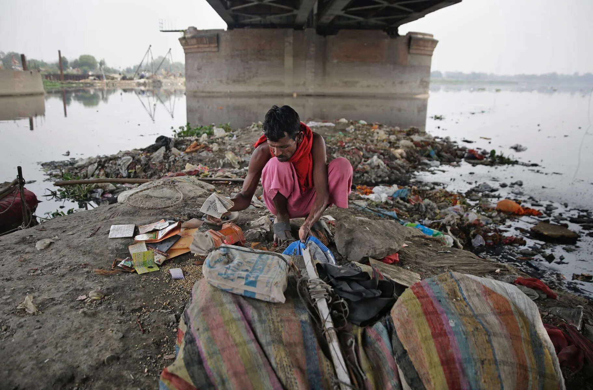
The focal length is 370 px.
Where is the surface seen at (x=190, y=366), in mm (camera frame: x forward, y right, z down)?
(1051, -304, 490)

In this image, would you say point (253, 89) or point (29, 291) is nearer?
point (29, 291)

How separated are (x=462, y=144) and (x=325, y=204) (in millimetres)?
7388

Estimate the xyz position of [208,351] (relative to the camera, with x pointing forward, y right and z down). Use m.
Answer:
(1.07, -0.26, 0.46)

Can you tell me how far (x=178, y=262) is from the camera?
88.5 inches

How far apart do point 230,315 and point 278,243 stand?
1.36 metres

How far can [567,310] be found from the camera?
1.82m

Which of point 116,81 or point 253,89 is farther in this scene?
point 116,81

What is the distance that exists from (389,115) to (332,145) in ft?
23.1

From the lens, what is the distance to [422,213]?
13.2 ft

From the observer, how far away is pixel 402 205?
4.19 meters

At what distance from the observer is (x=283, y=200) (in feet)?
8.07

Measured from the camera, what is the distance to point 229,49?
1717 centimetres

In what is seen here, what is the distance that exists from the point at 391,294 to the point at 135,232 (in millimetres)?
1905

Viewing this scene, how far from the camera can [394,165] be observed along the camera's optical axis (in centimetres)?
608

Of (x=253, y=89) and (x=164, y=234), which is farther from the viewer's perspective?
(x=253, y=89)

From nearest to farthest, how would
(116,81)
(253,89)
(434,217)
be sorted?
1. (434,217)
2. (253,89)
3. (116,81)

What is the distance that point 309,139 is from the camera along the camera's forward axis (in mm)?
2236

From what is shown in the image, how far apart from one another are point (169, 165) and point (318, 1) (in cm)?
1061

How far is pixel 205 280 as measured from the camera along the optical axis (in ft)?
4.15

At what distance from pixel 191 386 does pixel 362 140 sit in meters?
6.74

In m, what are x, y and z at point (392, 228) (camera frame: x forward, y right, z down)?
(2.75, 0.72, 0.25)

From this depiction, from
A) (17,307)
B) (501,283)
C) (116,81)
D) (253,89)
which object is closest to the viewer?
(501,283)
